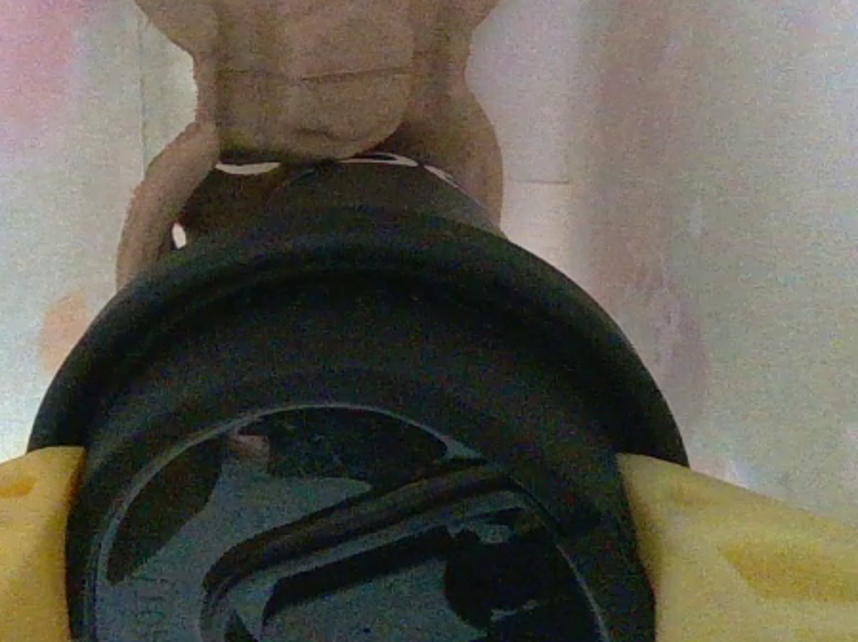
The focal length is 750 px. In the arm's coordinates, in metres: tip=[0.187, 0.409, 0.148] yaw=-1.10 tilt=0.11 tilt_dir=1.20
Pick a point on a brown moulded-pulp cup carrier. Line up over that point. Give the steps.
Brown moulded-pulp cup carrier: at (308, 56)
Going straight down, the gripper lands at: (353, 495)
Offset right in the picture ≈ -0.012 m
Offset up in the picture ≈ 0.045 m
Picture right, in the arm's axes = (cos(yaw), sin(yaw)) = (cos(-1.10), sin(-1.10)) = (0.454, -0.891)
Picture up, in the arm's axes = (-sin(yaw), cos(yaw)) = (0.891, 0.454)
Move = offset right * picture right + offset up * picture up = -0.012 * (0.454, -0.891) + 0.045 * (0.891, 0.454) = (0.035, 0.031) m
Goal = tip + move = (0.187, 0.409) + (0.035, 0.031) = (0.222, 0.440) m
Length of the move = sqrt(0.035^2 + 0.031^2) = 0.047 m
Lined up before the move (within 0.02 m)? 0.047 >= 0.02, so no
